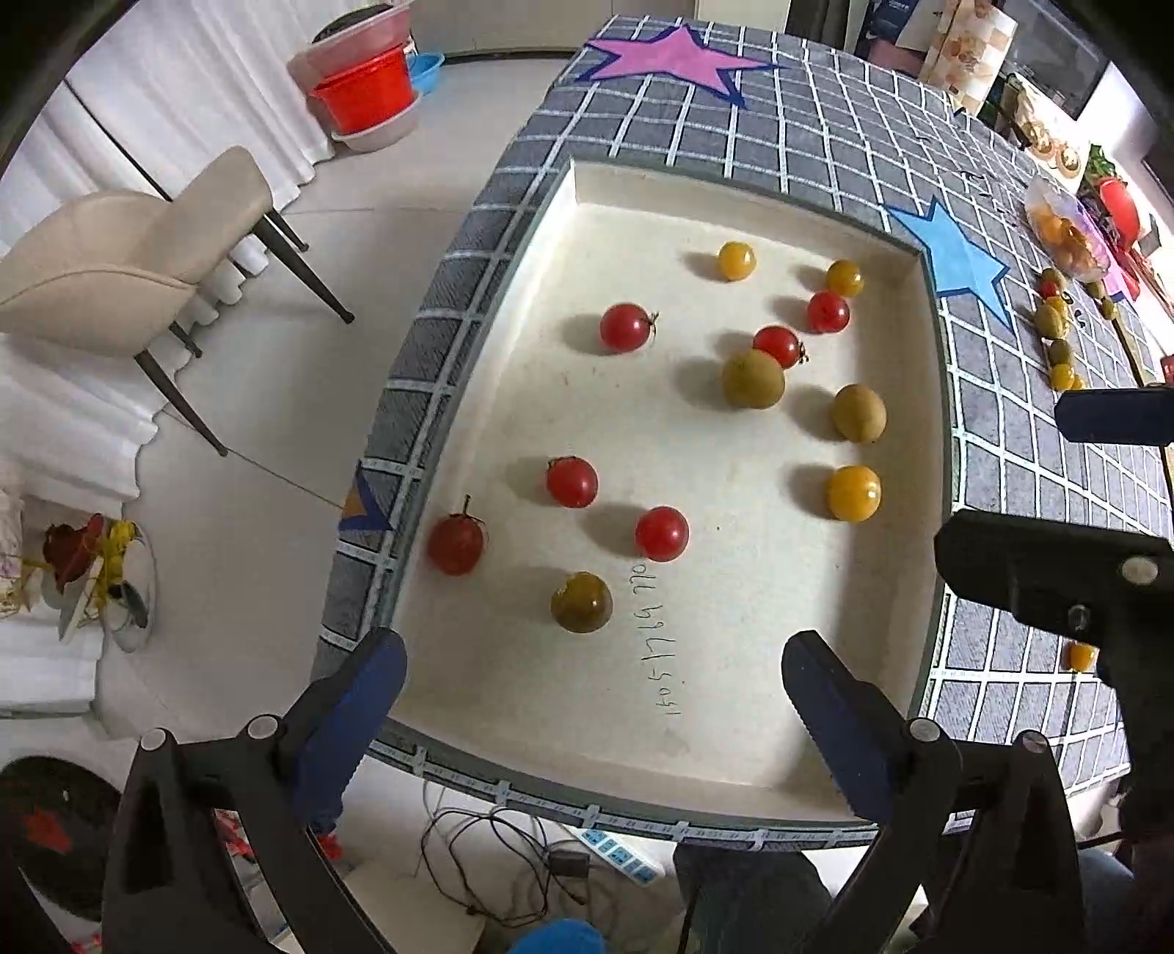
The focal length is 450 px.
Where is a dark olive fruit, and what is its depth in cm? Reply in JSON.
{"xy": [582, 604], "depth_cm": 16.0}
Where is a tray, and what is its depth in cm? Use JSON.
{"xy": [742, 184], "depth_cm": 18.8}
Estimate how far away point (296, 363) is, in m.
0.850
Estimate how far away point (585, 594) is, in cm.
16.1
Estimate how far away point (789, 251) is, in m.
0.212
